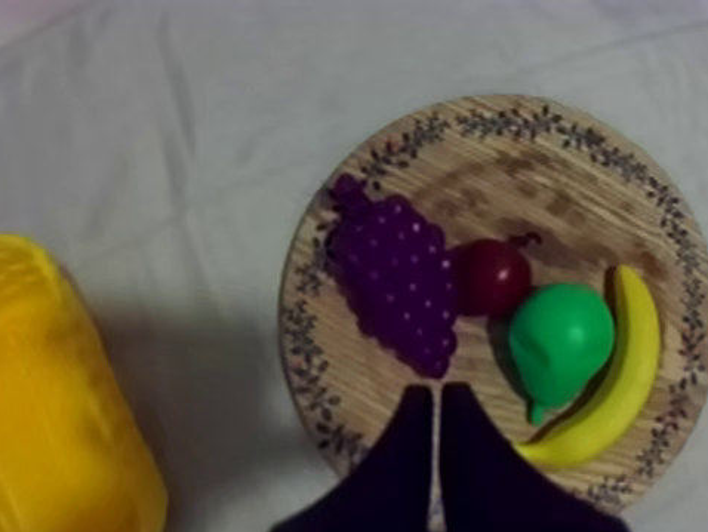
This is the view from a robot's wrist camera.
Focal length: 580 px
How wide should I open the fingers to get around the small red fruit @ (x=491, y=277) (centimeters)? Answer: 4.7 centimetres
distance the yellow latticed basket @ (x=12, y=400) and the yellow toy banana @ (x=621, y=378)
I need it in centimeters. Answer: 44.3 centimetres
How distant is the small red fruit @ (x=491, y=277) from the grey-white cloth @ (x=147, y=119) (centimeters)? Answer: 27.9 centimetres
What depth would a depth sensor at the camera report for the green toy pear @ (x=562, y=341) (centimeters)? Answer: 34.2 centimetres
